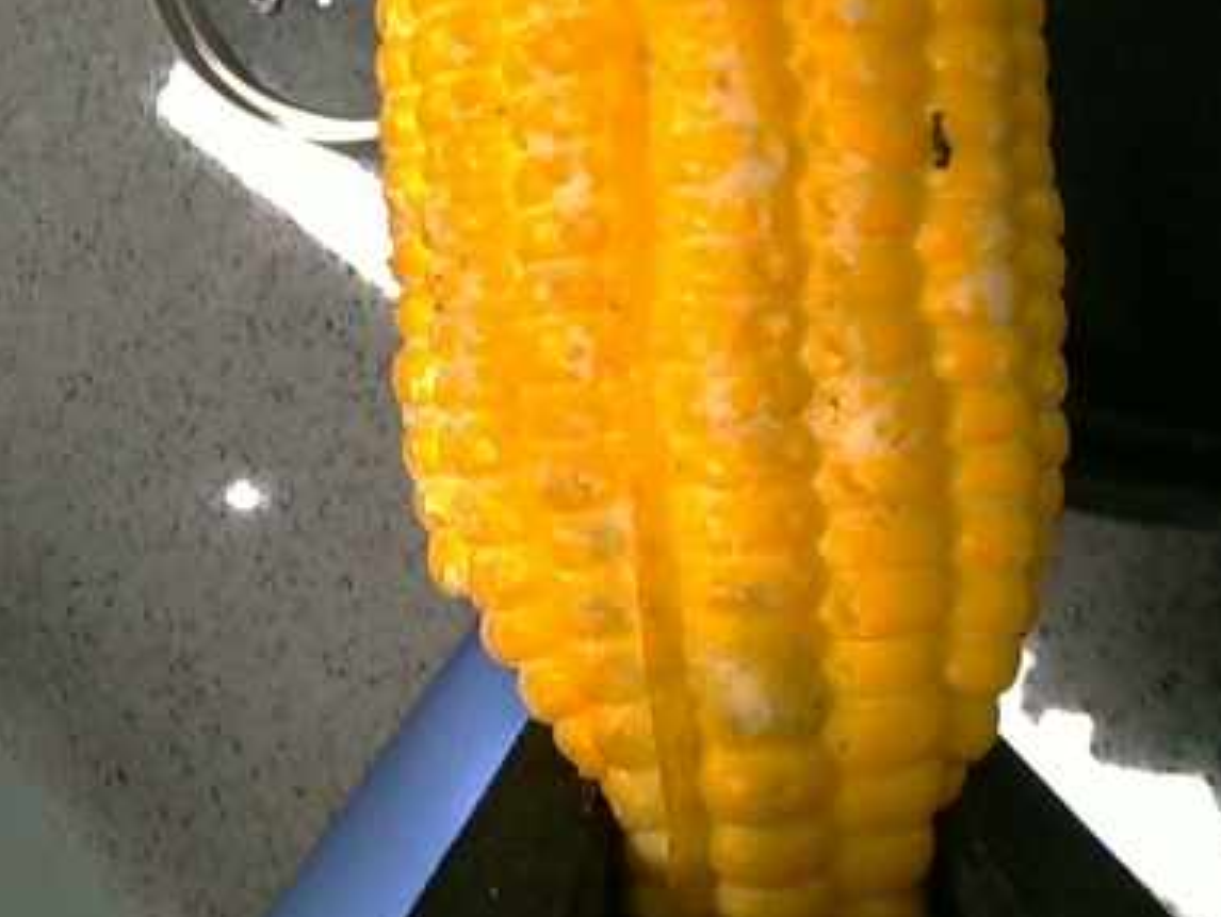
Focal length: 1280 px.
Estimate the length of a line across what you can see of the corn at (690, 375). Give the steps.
Actual span ≈ 4.3 cm
Edge pixels: (395, 385), (1066, 363)
Apparent span = √((1066 - 395)² + (385 - 363)²) = 671 px
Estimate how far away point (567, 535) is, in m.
0.08
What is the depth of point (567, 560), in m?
0.08
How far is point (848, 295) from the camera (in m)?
0.07
